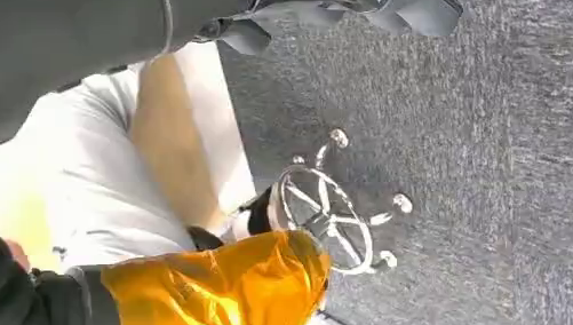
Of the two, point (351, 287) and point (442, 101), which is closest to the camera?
Point (442, 101).
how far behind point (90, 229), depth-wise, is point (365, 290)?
Approximately 0.55 m.
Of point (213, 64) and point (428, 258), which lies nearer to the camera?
Point (428, 258).
